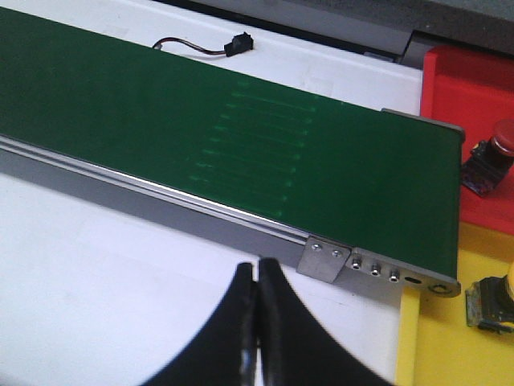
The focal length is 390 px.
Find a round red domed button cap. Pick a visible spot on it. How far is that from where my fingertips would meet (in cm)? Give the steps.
Where the fingertips would meet: at (264, 292), depth ~ 11.7 cm
Round red domed button cap: at (503, 128), depth ~ 36.2 cm
Ahead = object depth - fingertip depth = 36.2 - 11.7 = 24.5 cm
Right of the fingertips ~ 22.3 cm
Down from the fingertips ~ -8.2 cm
Distance = sqrt(ahead**2 + right**2 + down**2) = sqrt(24.5**2 + 22.3**2 + (-8.2)**2) = 34.1 cm
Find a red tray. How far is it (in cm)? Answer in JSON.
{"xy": [468, 84], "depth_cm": 50.3}
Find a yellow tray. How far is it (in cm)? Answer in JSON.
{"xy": [442, 351], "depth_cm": 32.2}
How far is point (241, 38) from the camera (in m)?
0.513
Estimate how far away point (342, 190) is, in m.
0.323
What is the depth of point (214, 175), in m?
0.323
